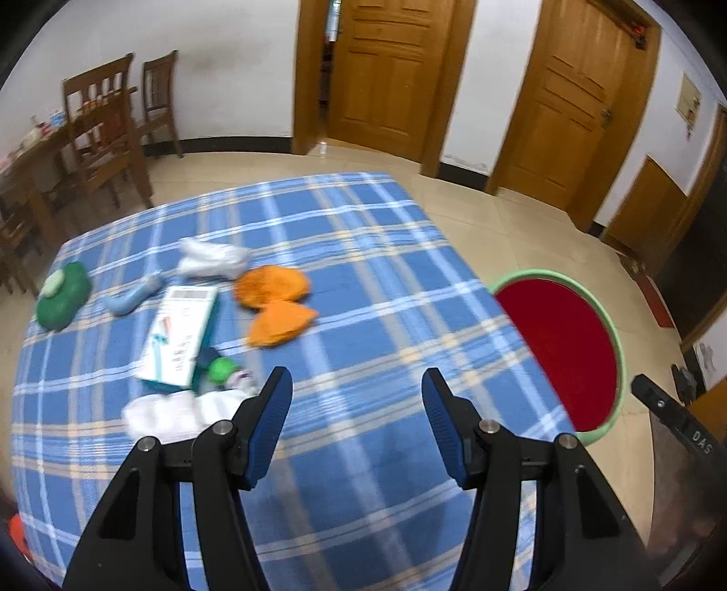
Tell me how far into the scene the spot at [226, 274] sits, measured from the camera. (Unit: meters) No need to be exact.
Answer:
0.23m
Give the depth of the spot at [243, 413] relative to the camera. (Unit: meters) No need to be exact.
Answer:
0.08m
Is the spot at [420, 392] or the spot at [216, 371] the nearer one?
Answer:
the spot at [216, 371]
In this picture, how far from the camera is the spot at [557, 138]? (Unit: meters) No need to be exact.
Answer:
1.38m
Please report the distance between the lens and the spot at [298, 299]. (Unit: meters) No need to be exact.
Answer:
0.23m
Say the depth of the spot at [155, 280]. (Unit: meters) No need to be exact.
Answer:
0.21m
